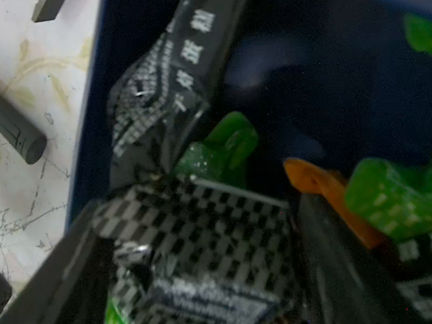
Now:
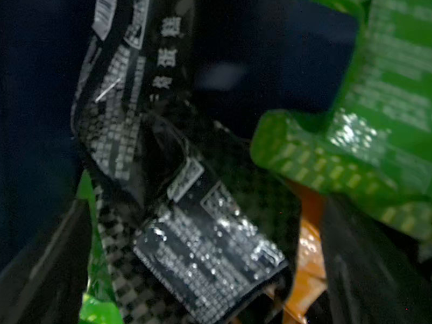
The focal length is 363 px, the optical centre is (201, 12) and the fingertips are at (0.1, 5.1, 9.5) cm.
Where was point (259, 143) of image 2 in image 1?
[353, 188]
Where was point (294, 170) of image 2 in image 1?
[383, 221]
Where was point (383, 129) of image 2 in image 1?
out of view
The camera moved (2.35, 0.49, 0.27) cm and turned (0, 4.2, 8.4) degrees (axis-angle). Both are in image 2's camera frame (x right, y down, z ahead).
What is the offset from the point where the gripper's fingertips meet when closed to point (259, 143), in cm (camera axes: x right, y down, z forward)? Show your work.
In image 1: (353, 188)
Lens distortion: small
Corrected for the turn = (353, 188) rotated by (0, -4.2, -8.4) degrees = (346, 161)
Parallax in x = 346 − 259 = 87 px
Pixels from centre = 346 − 201 = 145 px
Depth = (focal length × move right − pixels from centre × move ahead) / parallax = (363 × 2.35 − 145 × 0.27) / 87 = (853.05 − 39.15) / 87 = 813.9 / 87 = 9.4 cm
Right of the camera ≈ 1.5 cm
Down from the camera ≈ 3.2 cm
Offset = (right, down, depth) − fingertips = (1.5, 3.2, 9.4) − (0.1, 5.1, 9.5) = (1.4, -1.9, -0.1) cm
Would closing now pinch that exact spot? maybe
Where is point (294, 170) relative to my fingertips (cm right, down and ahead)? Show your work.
In image 1: (383, 221)
Lens distortion: small
Corrected for the turn = (383, 221) rotated by (0, -4.2, -8.4) degrees = (378, 188)
Parallax in x = 378 − 294 = 84 px
Pixels from centre = 378 − 201 = 177 px
Depth = (focal length × move right − pixels from centre × move ahead) / parallax = (363 × 2.35 − 177 × 0.27) / 84 = (853.05 − 47.79) / 84 = 805.26 / 84 = 9.6 cm
Right of the camera ≈ 2.5 cm
Down from the camera ≈ 3.9 cm
Offset = (right, down, depth) − fingertips = (2.5, 3.9, 9.6) − (0.1, 5.1, 9.5) = (2.4, -1.2, 0.1) cm
Would closing now pinch that exact spot? maybe
